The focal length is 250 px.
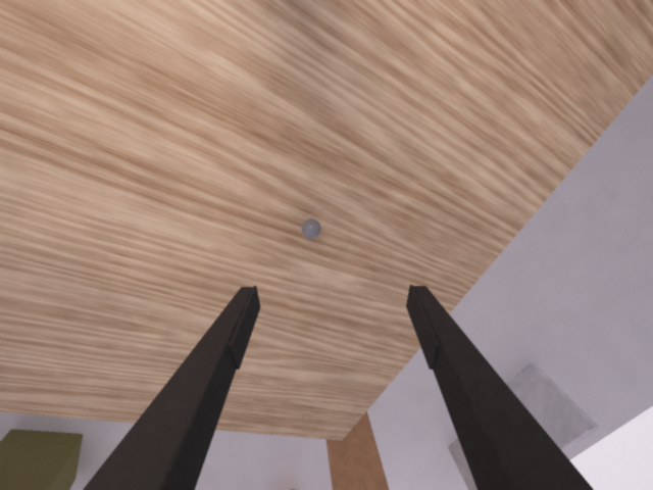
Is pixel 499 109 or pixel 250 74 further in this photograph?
pixel 499 109

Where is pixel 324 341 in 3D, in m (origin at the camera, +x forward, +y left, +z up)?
(0.456, 0.003, -0.176)

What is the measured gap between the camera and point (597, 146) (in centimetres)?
114.1

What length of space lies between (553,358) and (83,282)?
275.8cm

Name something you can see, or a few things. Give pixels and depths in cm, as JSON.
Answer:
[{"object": "ball", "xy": [310, 228], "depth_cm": 32.0}]

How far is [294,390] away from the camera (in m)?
0.508

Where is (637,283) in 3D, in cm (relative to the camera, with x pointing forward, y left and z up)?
(165.7, -206.3, -25.4)

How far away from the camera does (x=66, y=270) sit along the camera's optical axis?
0.322 m

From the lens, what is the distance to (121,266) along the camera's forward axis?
331 millimetres

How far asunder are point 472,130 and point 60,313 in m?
0.610

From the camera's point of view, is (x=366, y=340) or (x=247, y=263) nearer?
(x=247, y=263)

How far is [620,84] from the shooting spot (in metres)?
0.321

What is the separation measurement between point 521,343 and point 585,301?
478mm

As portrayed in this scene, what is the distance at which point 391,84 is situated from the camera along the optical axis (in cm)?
28.1

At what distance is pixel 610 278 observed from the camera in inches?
62.61

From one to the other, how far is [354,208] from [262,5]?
0.750ft

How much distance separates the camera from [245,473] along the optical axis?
6.627 feet
